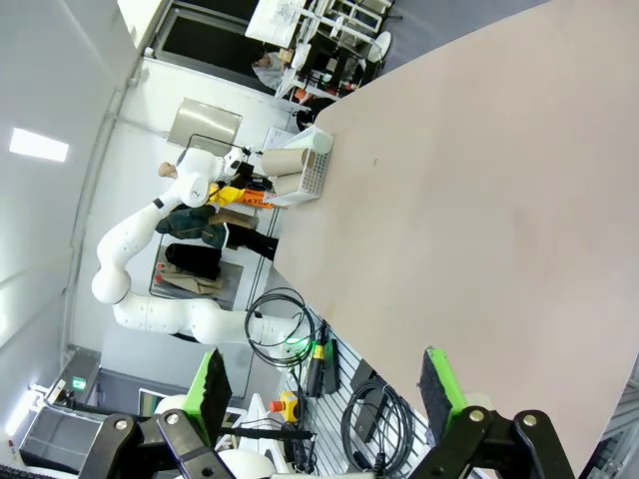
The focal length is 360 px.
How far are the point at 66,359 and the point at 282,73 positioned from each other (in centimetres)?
447.5

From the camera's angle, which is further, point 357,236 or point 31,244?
point 31,244

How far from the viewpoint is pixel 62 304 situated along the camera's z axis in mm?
3481

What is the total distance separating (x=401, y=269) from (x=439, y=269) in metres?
0.090

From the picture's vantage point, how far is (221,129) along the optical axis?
4.214 m

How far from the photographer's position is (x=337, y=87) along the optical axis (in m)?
2.974

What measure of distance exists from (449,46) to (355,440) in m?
0.862

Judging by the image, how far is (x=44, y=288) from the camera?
9.357 feet

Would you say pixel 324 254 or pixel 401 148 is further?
pixel 324 254

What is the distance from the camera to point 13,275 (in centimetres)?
215.1

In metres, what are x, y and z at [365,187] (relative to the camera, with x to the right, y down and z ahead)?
(0.095, -0.136, 0.756)

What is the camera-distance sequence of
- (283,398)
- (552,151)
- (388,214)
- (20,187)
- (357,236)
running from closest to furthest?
(552,151) → (388,214) → (357,236) → (283,398) → (20,187)

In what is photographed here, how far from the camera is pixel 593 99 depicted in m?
0.286

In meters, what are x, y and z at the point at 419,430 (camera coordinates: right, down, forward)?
(0.188, 0.340, 0.615)

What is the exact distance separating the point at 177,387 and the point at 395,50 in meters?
4.653

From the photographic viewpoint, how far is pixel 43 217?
2.537 metres

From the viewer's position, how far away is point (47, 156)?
228.6 cm

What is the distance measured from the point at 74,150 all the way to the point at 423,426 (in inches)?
143.43

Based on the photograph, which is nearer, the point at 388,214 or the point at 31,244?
the point at 388,214

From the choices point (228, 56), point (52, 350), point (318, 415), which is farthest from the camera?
point (228, 56)

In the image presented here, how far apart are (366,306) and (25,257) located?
307.5 centimetres

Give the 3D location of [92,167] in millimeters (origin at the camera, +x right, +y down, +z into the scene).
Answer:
(-2593, -960, 3479)

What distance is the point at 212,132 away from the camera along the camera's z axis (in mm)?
4182
